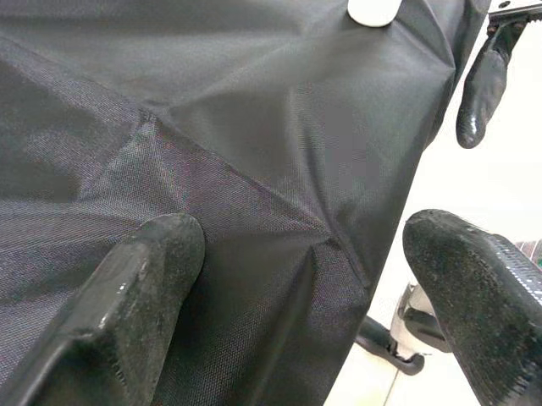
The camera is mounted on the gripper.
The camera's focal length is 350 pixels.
### i need the depth for the spot at pixel (x=9, y=359)
Roughly 83 mm.

### The spot at pixel (x=190, y=185) vs the spot at pixel (x=20, y=282): is the first one nearer the camera?
No.

### Of the two, the spot at pixel (x=65, y=63) and the spot at pixel (x=369, y=347), which one is farther back?
The spot at pixel (x=369, y=347).

### Estimate the distance from the camera to the spot at pixel (x=128, y=81).
Roughly 126 mm.

### How far apart are the spot at pixel (x=65, y=63) and the spot at pixel (x=190, y=185) in real space, point to point?
Roughly 66 mm.

